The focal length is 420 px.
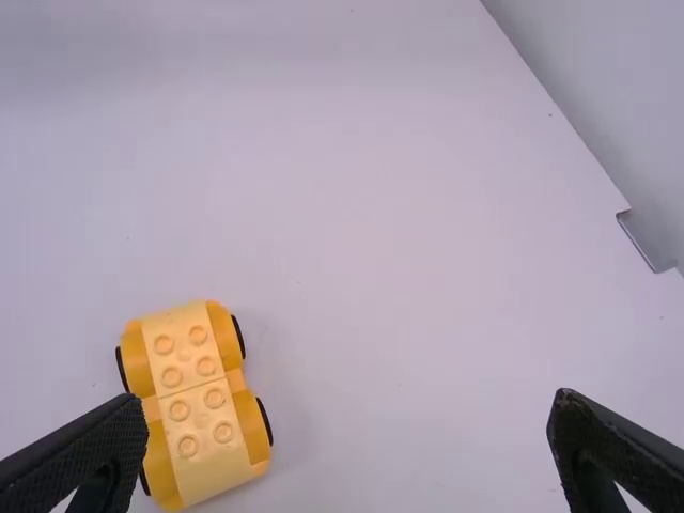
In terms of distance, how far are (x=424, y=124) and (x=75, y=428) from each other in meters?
0.36

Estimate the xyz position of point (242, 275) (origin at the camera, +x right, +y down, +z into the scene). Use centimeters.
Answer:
(-6.4, 0.9, 26.7)

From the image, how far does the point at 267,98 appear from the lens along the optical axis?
34.2 centimetres

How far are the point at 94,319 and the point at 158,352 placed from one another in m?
0.07

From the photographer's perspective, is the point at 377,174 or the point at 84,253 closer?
the point at 84,253

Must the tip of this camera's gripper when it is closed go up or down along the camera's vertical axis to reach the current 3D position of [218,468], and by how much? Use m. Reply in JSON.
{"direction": "down", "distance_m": 0.057}

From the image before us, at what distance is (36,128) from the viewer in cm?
27.6

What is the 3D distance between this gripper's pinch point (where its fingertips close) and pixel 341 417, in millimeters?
159

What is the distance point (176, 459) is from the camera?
7.09 inches

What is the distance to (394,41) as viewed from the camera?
1.391 feet

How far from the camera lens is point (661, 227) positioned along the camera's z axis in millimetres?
404

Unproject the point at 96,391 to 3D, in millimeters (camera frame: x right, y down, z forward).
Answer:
(-129, 68, 217)

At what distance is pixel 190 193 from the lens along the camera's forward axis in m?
0.28

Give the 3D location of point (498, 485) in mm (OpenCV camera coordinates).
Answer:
(93, 134, 249)

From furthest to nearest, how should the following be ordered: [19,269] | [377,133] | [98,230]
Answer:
[377,133] > [98,230] > [19,269]

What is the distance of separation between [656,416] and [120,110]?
0.45 m

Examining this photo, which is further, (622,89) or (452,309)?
(622,89)

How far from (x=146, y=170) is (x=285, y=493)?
22.0cm

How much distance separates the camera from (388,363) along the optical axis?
0.872ft

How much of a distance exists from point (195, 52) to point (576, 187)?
36.3 cm

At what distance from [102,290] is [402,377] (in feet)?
0.61

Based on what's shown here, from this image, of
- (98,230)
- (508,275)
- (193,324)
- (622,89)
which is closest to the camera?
(193,324)

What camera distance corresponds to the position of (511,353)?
0.29 m

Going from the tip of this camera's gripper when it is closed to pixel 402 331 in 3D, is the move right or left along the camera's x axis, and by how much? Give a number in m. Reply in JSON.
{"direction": "right", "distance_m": 0.038}

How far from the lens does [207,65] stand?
341mm

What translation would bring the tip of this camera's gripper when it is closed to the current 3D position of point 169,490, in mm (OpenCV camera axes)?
(-77, 65, 87)
